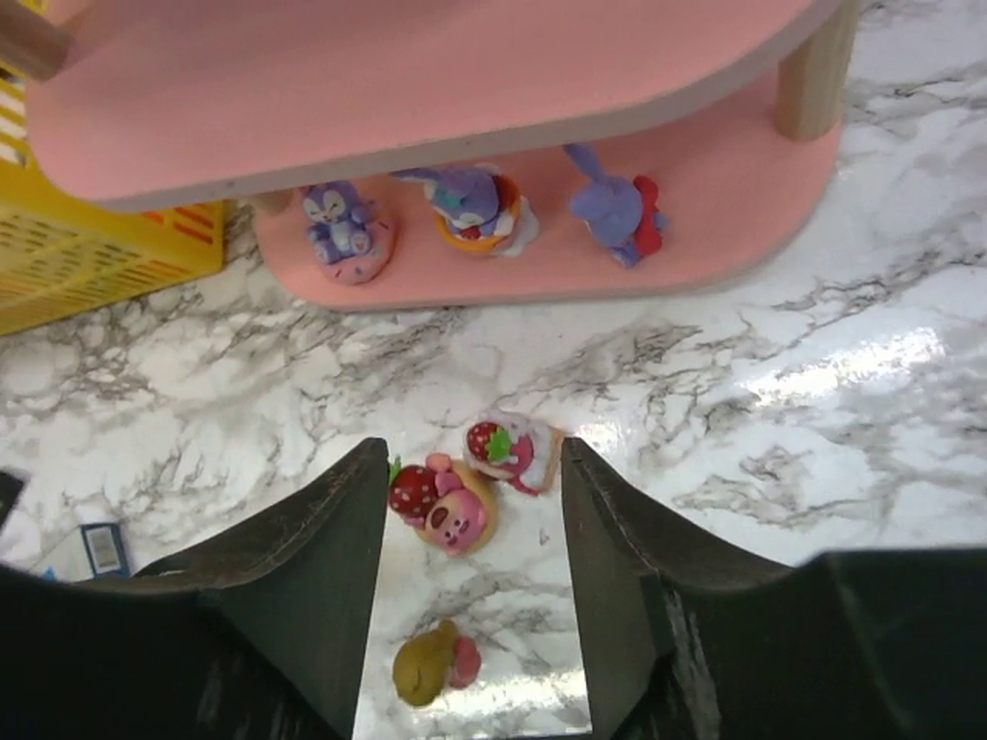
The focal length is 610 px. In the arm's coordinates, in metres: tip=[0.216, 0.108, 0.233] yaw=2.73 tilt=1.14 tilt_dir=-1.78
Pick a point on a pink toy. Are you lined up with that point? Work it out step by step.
Pink toy: at (448, 509)
Going straight down, the gripper lands at: (641, 486)
Gap right in the picture ≈ -0.105 m
Gap up in the picture ≈ -0.012 m
Picture right, in the arm's axes = (cos(yaw), sin(yaw)) = (cos(2.73), sin(2.73)) = (-0.916, 0.400)
Picture up, in the arm's axes = (-sin(yaw), cos(yaw)) = (-0.400, -0.916)
Move = gap right × picture right + gap up × picture up = -0.105 × (-0.916, 0.400) + (-0.012) × (-0.400, -0.916) = (0.101, -0.031) m
Target = tip + move = (0.216, 0.108) + (0.101, -0.031) = (0.317, 0.077) m
Length of the move = √(0.101² + (-0.031)²) = 0.106 m
Lined up (within 0.02 m)? 0.106 ≥ 0.02, so no
